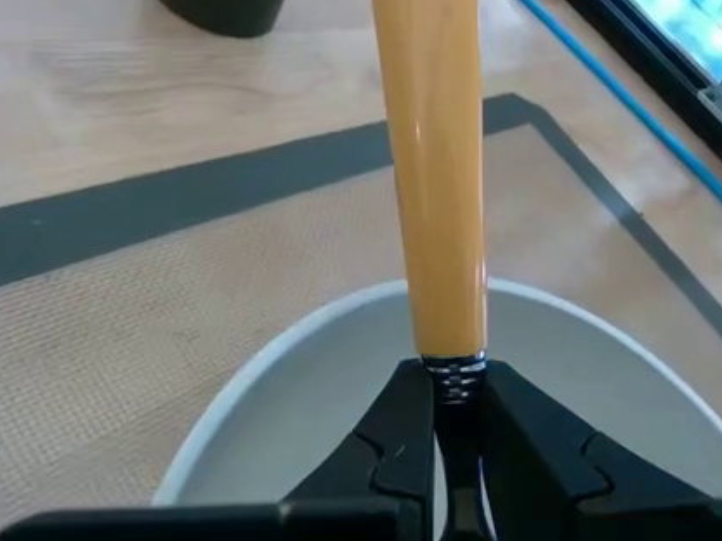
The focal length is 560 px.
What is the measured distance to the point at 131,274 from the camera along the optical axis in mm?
174

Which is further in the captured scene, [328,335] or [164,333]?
[164,333]

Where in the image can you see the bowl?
(620, 397)

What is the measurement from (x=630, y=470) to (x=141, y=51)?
9.25 inches

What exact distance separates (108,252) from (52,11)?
4.42 inches

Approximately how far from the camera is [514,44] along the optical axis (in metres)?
0.403

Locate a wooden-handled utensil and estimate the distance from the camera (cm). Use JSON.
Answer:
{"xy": [429, 156], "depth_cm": 9.1}

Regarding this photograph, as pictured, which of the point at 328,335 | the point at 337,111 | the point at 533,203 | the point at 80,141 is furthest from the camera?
the point at 533,203

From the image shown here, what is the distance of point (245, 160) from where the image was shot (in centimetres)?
22.2

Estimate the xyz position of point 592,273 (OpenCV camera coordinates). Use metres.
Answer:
(0.120, 0.001, 0.283)

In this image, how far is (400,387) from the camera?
9.1 cm

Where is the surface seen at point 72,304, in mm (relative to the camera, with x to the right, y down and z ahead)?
(-80, 10, 162)

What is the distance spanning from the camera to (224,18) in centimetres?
25.4

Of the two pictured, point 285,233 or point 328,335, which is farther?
point 285,233

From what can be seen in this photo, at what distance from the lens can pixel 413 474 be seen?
0.063 meters

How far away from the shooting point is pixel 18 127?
18.7 cm

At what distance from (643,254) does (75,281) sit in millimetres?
289

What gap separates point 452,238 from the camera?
0.094 meters

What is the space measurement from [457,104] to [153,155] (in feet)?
0.475
